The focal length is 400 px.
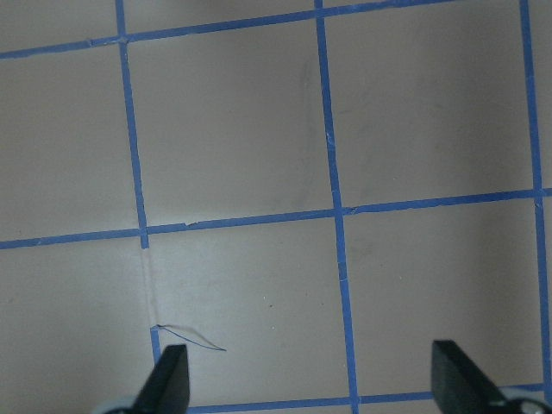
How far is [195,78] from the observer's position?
48.9cm

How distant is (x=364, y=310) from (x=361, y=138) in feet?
0.692

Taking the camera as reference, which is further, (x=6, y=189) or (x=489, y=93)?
(x=6, y=189)

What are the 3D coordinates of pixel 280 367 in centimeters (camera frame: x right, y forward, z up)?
(0.4, 50.9, -20.4)

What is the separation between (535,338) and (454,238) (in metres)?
0.159

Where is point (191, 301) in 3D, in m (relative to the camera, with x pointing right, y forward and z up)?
(-0.109, 0.510, -0.120)

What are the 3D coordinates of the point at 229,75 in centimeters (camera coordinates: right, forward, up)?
(-5.8, 48.6, 16.0)

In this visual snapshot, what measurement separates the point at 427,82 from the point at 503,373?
0.367m

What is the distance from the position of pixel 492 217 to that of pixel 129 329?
0.472 meters

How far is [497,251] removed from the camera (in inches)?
18.99

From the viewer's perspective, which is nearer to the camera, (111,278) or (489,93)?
(489,93)

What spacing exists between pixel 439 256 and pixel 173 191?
0.336 m

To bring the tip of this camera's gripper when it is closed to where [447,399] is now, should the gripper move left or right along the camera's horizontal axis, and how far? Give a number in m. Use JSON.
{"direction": "right", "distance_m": 0.044}

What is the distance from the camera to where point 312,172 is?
489 mm

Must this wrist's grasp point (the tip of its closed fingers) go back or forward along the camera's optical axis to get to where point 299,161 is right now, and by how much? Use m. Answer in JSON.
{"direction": "forward", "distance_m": 0.329}

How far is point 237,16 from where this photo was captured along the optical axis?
0.481m

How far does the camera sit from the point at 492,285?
19.12 inches

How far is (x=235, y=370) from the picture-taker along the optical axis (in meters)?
0.513

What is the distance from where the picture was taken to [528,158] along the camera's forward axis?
473 mm

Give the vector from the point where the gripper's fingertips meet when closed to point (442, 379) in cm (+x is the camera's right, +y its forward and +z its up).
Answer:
(4.4, -2.5, -0.1)

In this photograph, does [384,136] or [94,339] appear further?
[94,339]

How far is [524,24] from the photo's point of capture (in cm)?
46.2

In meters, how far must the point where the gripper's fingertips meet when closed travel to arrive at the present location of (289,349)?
0.367

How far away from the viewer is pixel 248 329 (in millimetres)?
508

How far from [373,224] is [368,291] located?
0.084 m
